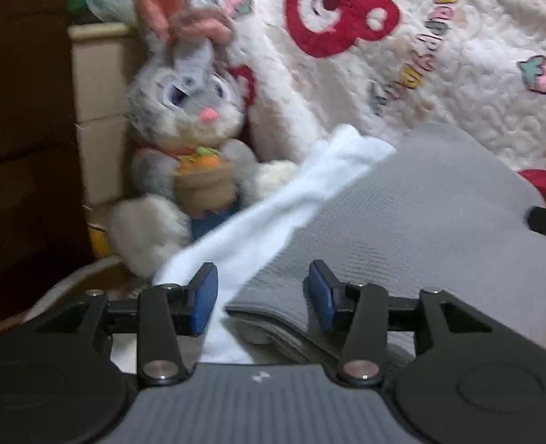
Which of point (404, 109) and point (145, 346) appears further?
point (404, 109)

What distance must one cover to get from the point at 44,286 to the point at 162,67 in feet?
1.198

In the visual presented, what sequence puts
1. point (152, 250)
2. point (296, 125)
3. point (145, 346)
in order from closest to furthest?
point (145, 346), point (152, 250), point (296, 125)

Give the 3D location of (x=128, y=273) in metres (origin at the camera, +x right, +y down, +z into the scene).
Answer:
(-0.177, 0.066, 0.395)

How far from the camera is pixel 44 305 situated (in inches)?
11.49

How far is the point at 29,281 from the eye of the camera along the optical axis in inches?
13.02

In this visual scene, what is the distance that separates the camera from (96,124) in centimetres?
52.4

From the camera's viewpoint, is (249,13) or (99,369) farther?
(249,13)

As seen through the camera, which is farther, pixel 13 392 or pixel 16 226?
pixel 16 226

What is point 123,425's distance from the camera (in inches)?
1.86

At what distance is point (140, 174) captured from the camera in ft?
1.603

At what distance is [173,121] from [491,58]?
47.3 cm

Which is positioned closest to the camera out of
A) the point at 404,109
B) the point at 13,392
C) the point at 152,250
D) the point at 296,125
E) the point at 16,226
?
the point at 13,392

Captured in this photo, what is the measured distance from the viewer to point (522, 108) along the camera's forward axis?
358 millimetres

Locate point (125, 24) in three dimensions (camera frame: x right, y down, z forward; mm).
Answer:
(-252, -334, 476)

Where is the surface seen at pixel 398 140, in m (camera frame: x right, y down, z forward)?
(0.200, -0.125, 0.506)

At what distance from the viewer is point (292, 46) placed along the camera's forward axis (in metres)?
0.565

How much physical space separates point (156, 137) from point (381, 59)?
0.368m

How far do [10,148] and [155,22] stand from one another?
0.328 meters

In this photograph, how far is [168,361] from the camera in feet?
0.213

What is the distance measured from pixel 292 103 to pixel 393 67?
18.9 cm

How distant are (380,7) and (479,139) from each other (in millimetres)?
262

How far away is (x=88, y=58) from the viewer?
46.3cm
